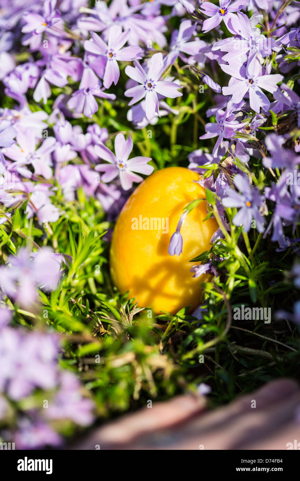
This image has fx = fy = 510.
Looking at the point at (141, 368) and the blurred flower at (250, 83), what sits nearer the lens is the point at (141, 368).
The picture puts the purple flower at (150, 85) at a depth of 18.8 cm.
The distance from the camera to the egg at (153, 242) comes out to 19.2 cm.
